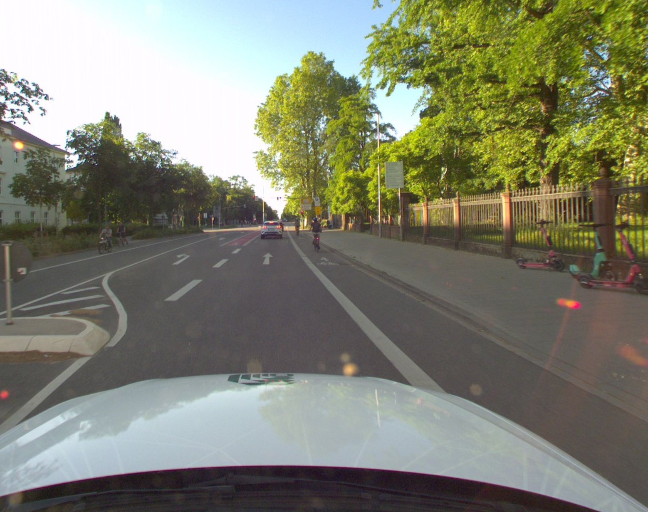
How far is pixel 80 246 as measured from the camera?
78.7 ft

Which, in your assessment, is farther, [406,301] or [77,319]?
[406,301]

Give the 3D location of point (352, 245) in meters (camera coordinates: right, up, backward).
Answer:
(1.44, 0.64, -22.85)

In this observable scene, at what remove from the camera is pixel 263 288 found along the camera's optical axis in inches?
370

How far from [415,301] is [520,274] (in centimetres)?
351

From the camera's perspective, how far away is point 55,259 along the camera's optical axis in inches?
715

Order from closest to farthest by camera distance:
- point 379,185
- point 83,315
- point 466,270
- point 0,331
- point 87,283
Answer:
point 0,331 → point 83,315 → point 87,283 → point 466,270 → point 379,185

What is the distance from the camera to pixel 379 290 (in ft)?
30.9

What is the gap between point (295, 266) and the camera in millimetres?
14057

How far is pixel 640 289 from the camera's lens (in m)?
7.81

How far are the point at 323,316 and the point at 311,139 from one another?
59090mm

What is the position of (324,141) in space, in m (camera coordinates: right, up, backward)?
(-0.30, 19.71, -69.49)

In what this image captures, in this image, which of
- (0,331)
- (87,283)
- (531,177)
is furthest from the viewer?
(531,177)

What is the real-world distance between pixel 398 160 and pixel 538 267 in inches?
589

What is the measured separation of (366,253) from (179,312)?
12.1m

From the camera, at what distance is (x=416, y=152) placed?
24072mm

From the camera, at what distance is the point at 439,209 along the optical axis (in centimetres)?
1903

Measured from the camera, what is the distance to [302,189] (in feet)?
232

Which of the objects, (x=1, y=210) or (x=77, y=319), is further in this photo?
(x=1, y=210)

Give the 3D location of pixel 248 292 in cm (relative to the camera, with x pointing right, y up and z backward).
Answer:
(-170, -79, -881)

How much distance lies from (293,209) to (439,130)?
54813 mm

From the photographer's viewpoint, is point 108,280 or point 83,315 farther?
point 108,280

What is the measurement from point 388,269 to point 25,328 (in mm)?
9579
